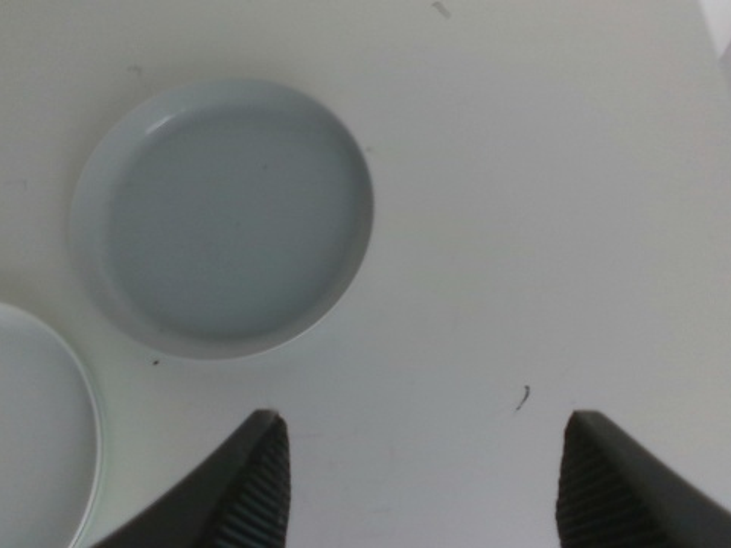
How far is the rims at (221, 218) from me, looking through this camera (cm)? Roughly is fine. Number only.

43

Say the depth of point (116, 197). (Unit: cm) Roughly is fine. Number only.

44

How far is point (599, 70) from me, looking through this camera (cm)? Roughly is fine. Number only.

43

